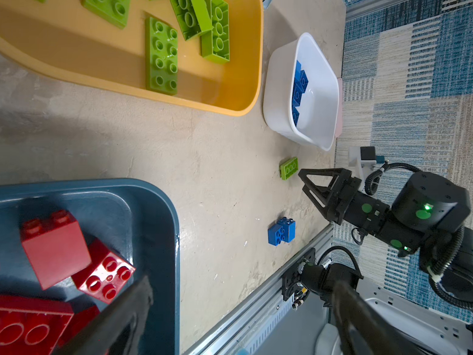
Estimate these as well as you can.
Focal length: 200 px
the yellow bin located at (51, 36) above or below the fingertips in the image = above
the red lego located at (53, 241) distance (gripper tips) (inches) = 5.8
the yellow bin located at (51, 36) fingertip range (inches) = 8.7
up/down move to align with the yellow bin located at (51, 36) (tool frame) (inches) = 4.3 up
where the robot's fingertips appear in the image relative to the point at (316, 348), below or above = above
